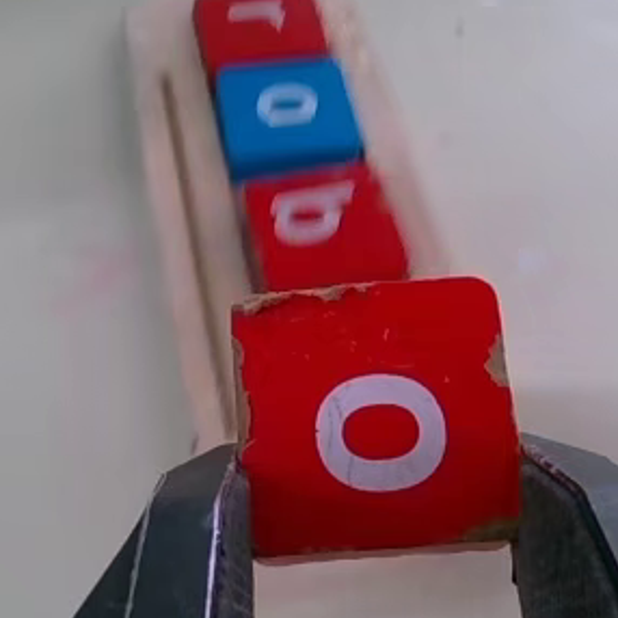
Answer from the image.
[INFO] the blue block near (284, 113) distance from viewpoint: 7.9 inches
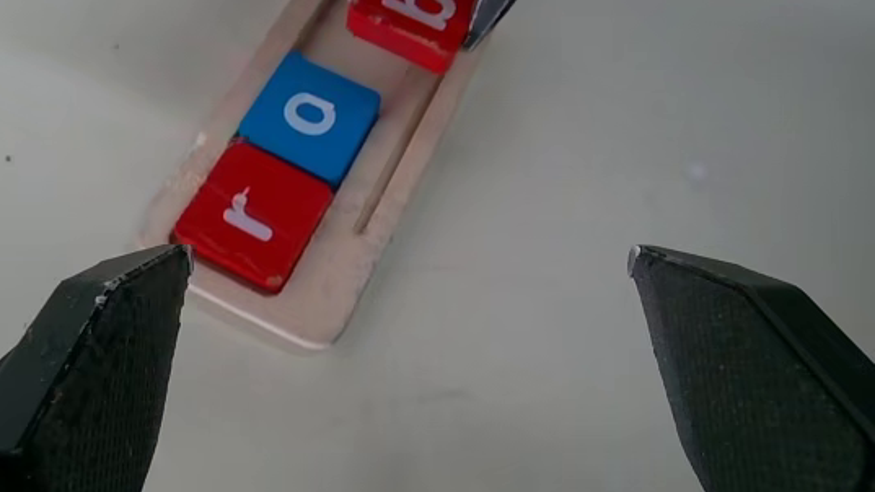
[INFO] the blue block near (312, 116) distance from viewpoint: 7.2 inches
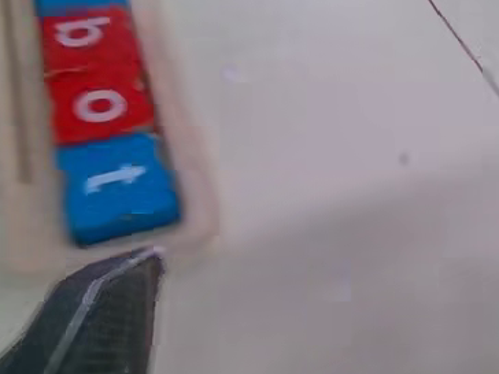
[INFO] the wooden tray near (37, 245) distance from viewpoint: 6.4 inches
